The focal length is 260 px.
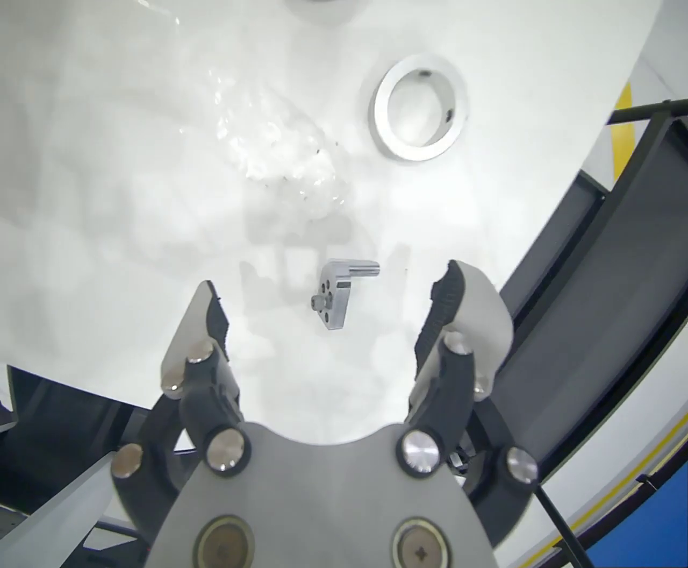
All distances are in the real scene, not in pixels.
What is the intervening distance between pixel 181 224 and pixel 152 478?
0.440 feet

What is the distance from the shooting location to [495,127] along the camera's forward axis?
0.473 ft

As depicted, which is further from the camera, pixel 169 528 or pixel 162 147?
pixel 162 147

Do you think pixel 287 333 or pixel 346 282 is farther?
pixel 287 333

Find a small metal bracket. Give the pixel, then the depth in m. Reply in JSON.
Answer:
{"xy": [337, 293], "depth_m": 0.151}

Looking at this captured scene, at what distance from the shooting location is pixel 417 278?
0.179 m

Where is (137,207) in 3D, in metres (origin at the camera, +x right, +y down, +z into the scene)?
(-0.118, -0.040, 0.149)

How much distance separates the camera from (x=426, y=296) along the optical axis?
18.5 cm

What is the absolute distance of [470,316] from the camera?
0.088 metres

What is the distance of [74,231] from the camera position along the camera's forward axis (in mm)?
151

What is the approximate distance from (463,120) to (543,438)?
76.4 centimetres

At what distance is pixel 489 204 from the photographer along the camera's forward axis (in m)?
0.162

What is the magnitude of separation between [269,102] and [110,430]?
0.644m

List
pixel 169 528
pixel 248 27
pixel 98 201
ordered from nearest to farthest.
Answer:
pixel 169 528 → pixel 248 27 → pixel 98 201

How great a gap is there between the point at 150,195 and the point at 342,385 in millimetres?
193

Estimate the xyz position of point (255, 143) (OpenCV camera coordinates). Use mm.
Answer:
(-44, -73, 141)

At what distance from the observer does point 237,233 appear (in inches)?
6.27

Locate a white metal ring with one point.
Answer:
[421, 107]

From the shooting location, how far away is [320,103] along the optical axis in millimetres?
135
